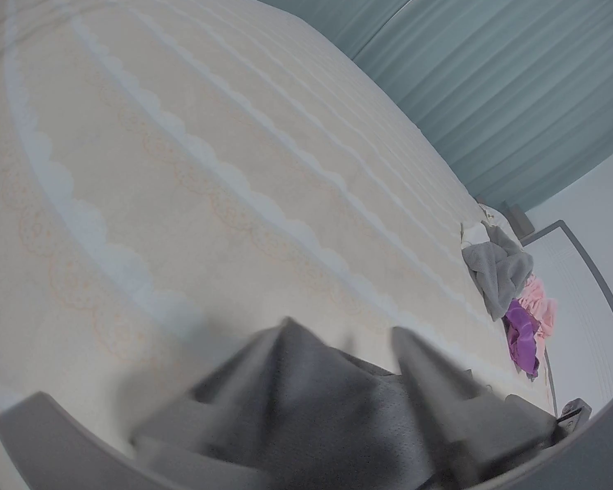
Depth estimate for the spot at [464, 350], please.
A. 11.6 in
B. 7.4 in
B
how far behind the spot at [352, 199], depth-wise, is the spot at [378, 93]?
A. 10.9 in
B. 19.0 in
B
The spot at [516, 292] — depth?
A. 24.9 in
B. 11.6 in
B
